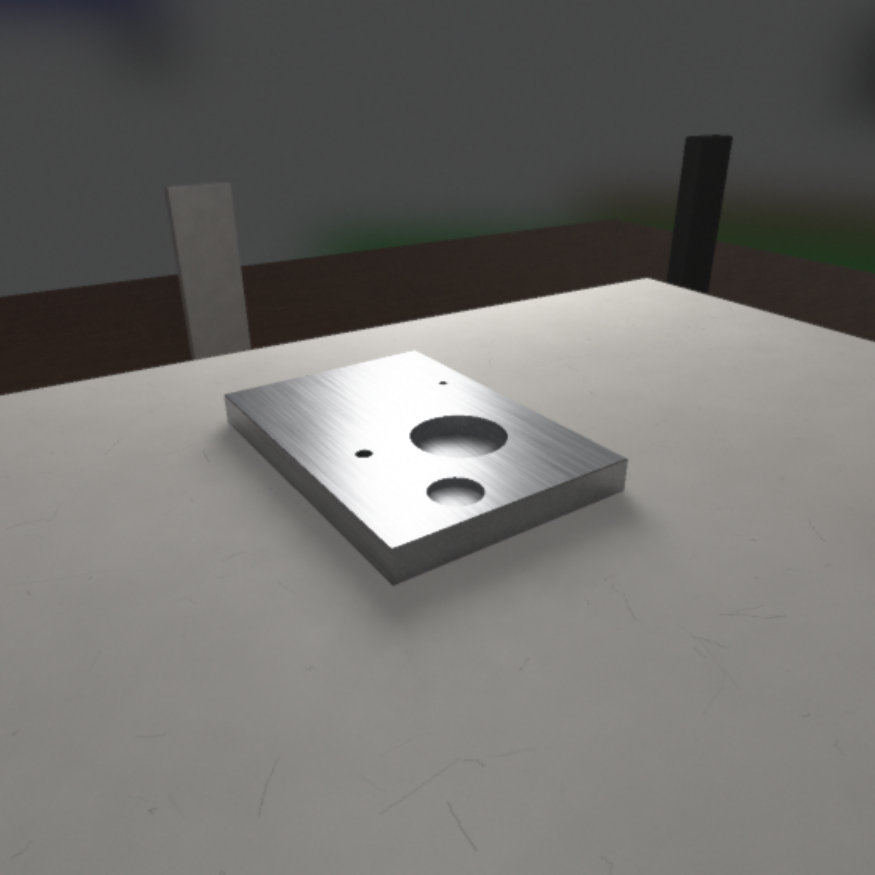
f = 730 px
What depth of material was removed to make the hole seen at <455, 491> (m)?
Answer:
0.006
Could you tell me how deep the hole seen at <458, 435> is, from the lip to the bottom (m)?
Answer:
0.012
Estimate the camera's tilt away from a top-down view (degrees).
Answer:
64
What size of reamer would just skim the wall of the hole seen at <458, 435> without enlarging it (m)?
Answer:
0.054
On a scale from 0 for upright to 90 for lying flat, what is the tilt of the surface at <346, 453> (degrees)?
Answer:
90
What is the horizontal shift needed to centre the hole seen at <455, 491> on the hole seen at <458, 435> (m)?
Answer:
0.061
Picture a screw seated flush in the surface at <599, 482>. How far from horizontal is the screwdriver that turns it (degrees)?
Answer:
0
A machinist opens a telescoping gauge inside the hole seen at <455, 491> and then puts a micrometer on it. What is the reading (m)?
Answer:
0.028
